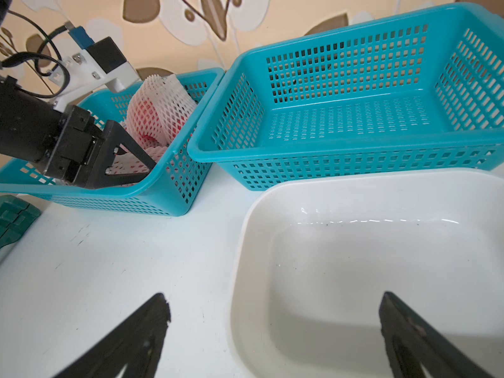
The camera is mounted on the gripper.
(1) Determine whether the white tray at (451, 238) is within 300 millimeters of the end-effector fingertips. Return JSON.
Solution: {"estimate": true}
